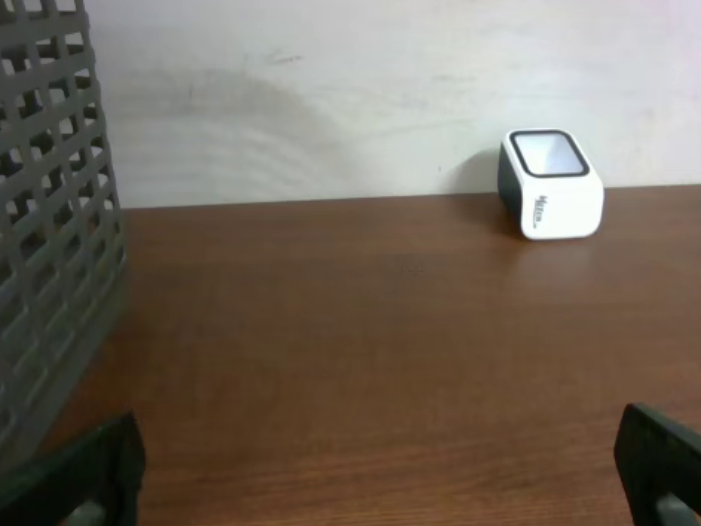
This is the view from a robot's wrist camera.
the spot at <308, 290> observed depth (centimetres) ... 46
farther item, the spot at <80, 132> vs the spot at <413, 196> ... spot at <413, 196>
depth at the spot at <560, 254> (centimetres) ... 49
